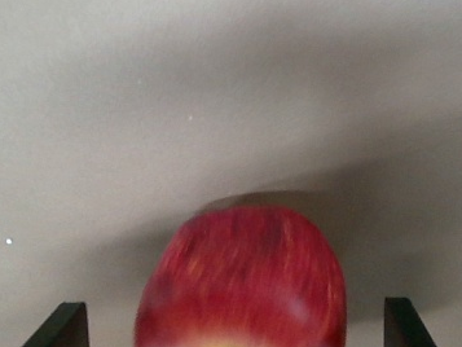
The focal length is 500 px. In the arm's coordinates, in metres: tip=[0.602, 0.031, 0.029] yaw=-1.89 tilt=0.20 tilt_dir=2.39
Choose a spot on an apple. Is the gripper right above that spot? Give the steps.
Apple: pixel (241, 317)
Spot straight below the gripper: (239, 311)
Offset right in the picture ≈ 0.005 m
Offset up in the picture ≈ 0.020 m
Picture right, in the arm's axes = (cos(yaw), sin(yaw)) = (cos(-1.89), sin(-1.89)) = (-0.314, -0.949)
Picture up, in the arm's axes = (-sin(yaw), cos(yaw)) = (0.949, -0.314)
Move = offset right × picture right + offset up × picture up = 0.005 × (-0.314, -0.949) + 0.020 × (0.949, -0.314) = (0.017, -0.011) m
Target = tip + move = (0.602, 0.031) + (0.017, -0.011) = (0.619, 0.020) m
Distance to move = √(0.017² + (-0.011)²) = 0.02025 m
Lined up (within 0.02 m)? 0.02025 ≥ 0.02, so no
